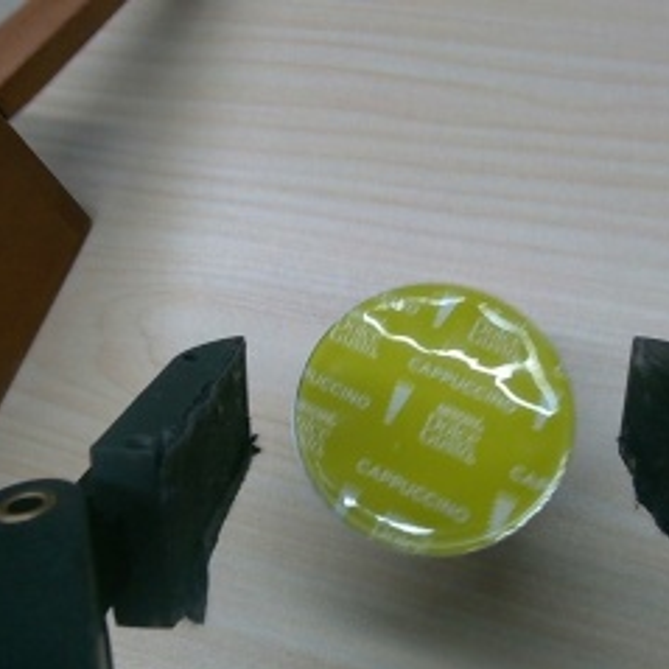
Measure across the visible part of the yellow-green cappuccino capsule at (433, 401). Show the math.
True size ≈ 5.1 cm
Edge pixels: (433, 286), (433, 552)
Size in pixels = 552 − 286 = 266 px
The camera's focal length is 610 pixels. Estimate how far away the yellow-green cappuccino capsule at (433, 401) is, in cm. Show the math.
Depth = focal length × true size / size in pixels = 610 × 5.1 / 266 = 11.7 cm
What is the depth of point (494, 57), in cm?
19.9
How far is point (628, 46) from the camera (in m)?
0.195
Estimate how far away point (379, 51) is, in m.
0.206
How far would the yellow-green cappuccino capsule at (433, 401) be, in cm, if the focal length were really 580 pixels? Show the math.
Depth = focal length × true size / size in pixels = 580 × 5.1 / 266 = 11.1 cm
